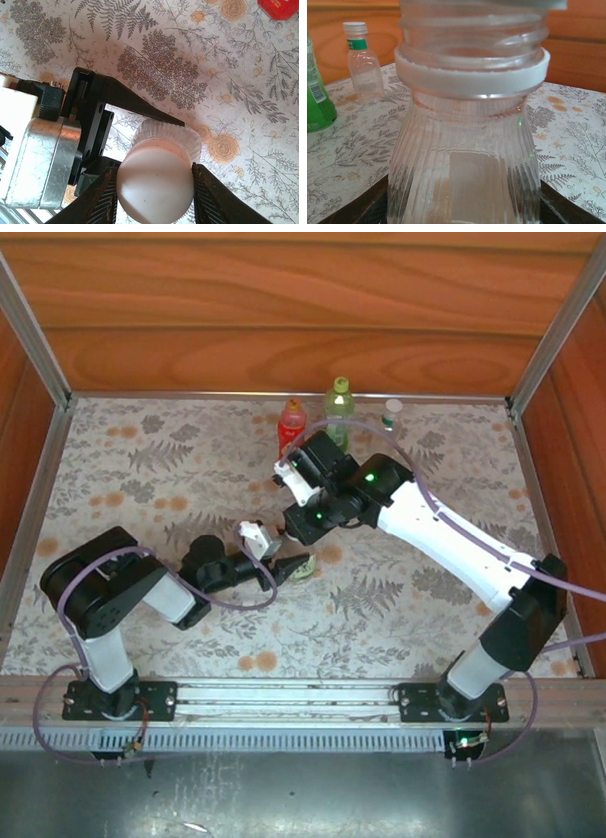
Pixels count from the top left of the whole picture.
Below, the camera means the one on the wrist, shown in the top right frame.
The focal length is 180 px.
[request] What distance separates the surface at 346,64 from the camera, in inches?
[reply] Approx. 22.5 in
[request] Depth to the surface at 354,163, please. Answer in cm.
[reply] Approx. 25.5 cm
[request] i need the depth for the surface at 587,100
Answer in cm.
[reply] Approx. 45.9 cm
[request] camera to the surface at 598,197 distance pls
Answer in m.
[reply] Approx. 0.222 m
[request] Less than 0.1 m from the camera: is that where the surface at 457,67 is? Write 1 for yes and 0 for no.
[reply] 0
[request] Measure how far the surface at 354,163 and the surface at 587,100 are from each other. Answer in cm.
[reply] Approx. 53.0 cm
